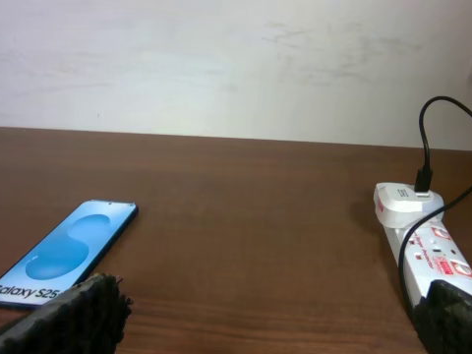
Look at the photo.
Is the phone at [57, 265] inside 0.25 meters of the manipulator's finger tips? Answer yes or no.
no
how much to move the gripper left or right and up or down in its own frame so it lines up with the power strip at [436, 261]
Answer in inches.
6.2 inches right / 5.3 inches down
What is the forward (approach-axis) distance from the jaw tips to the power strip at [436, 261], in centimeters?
approx. 18.0 centimeters
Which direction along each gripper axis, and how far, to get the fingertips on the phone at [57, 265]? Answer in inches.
8.5 inches left / 5.5 inches down / 6.9 inches forward
